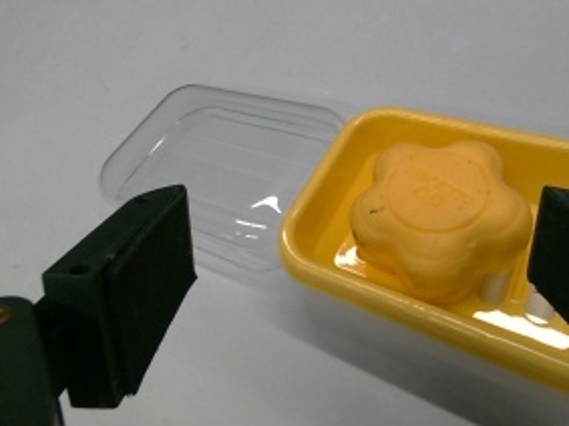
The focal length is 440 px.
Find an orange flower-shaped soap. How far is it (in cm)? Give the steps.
Position in the image: (441, 218)
Edges: (374, 171), (513, 260)
Apparent size = sqrt((513 - 374)^2 + (260 - 171)^2) = 165 px
Actual size ≈ 5.9 cm
Depth = focal length * actual size / apparent size = 440 * 5.9 / 165 = 15.7 cm
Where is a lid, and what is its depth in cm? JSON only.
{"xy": [236, 145], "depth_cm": 26.6}
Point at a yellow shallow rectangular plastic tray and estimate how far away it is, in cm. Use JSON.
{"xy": [535, 348], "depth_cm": 12.8}
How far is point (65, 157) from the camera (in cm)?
29.8
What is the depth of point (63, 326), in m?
0.065
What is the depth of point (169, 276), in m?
0.084
